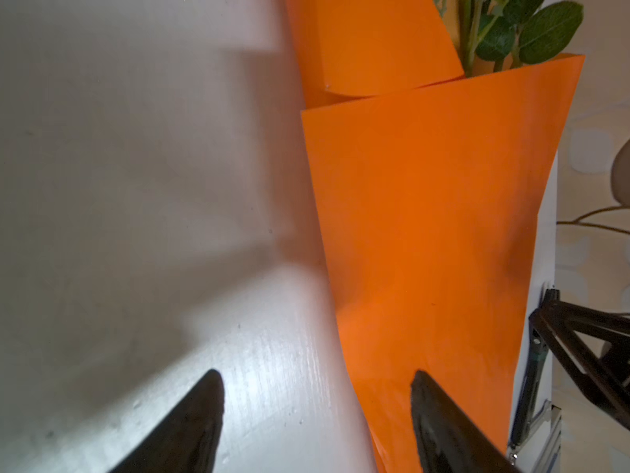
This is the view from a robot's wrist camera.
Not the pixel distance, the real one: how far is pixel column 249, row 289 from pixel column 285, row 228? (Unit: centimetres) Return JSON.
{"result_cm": 3.1}
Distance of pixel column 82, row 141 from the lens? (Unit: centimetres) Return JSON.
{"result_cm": 8.4}
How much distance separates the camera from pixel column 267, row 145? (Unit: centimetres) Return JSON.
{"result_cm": 11.5}
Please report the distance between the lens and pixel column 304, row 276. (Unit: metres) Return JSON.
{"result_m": 0.134}
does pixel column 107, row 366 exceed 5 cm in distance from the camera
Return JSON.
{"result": true}
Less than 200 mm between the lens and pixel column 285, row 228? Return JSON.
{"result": true}
